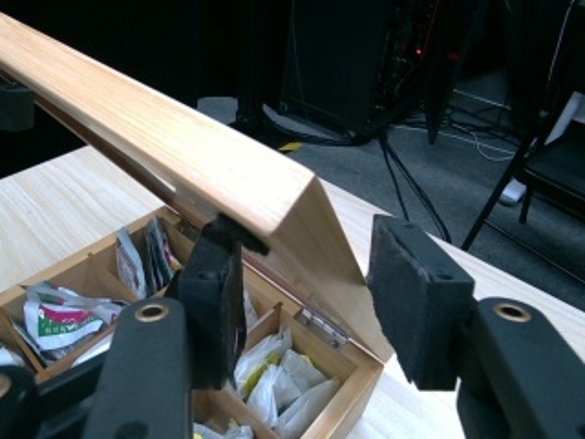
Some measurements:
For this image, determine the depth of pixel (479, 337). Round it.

Maybe 7 cm.

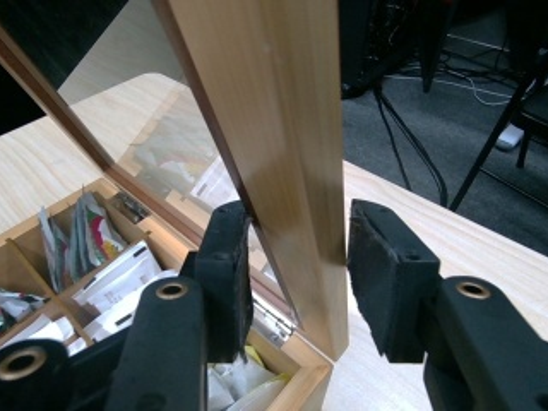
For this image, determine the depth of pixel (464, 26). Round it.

Maybe 192 cm.

